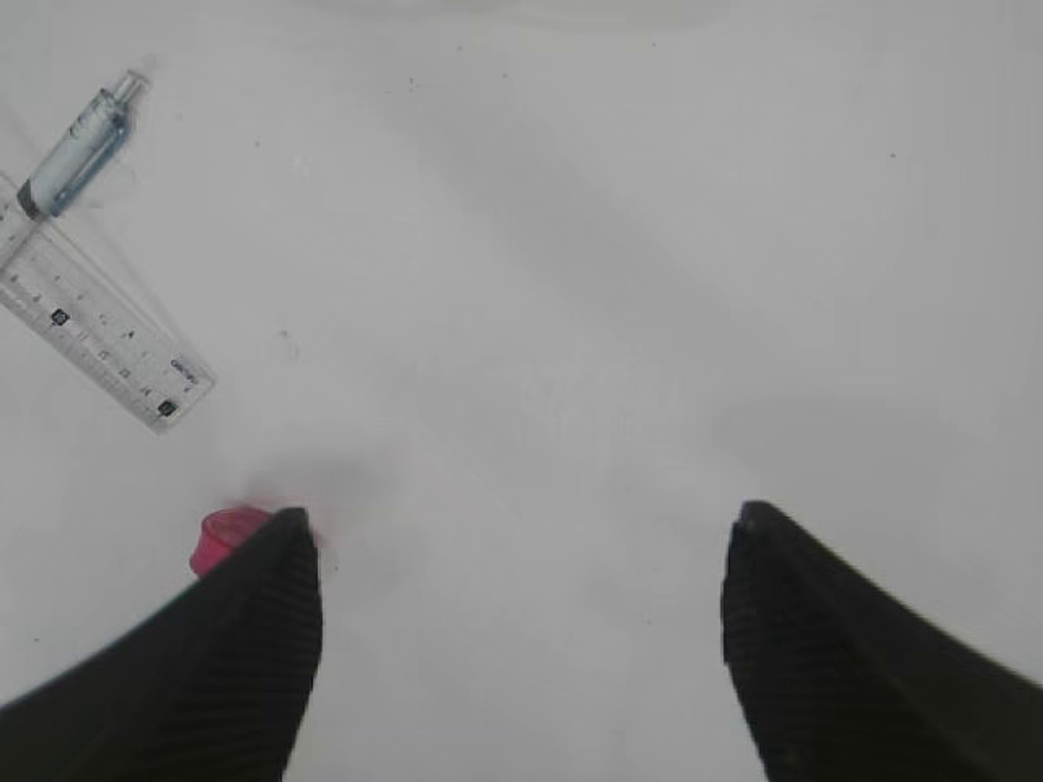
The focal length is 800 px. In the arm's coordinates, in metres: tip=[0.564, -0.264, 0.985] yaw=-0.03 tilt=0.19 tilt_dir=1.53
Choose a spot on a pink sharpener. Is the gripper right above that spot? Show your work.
Pink sharpener: pixel (225, 528)
Spot straight below the gripper: (506, 309)
Error right in the picture ≈ -0.104 m
Error up in the picture ≈ -0.076 m
Picture right, in the arm's axes = (cos(yaw), sin(yaw)) = (cos(-0.03), sin(-0.03)) = (1.000, -0.030)
Picture up, in the arm's axes = (-sin(yaw), cos(yaw)) = (0.030, 1.000)
Move = error right × picture right + error up × picture up = -0.104 × (1.000, -0.030) + (-0.076) × (0.030, 1.000) = (-0.106, -0.073) m
New position = tip + move = (0.564, -0.264) + (-0.106, -0.073) = (0.458, -0.337) m
Length of the move = √((-0.106)² + (-0.073)²) = 0.129 m
Lined up (within 0.02 m)? 0.129 ≥ 0.02, so no
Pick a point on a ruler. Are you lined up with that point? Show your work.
Ruler: pixel (52, 285)
Spot straight below the gripper: (506, 309)
Error right in the picture ≈ -0.168 m
Error up in the picture ≈ 0.010 m
Picture right, in the arm's axes = (cos(yaw), sin(yaw)) = (cos(-0.03), sin(-0.03)) = (1.000, -0.030)
Picture up, in the arm's axes = (-sin(yaw), cos(yaw)) = (0.030, 1.000)
Move = error right × picture right + error up × picture up = -0.168 × (1.000, -0.030) + 0.010 × (0.030, 1.000) = (-0.168, 0.015) m
New position = tip + move = (0.564, -0.264) + (-0.168, 0.015) = (0.396, -0.249) m
Length of the move = √((-0.168)² + 0.015²) = 0.169 m
Lined up (within 0.02 m)? 0.169 ≥ 0.02, so no
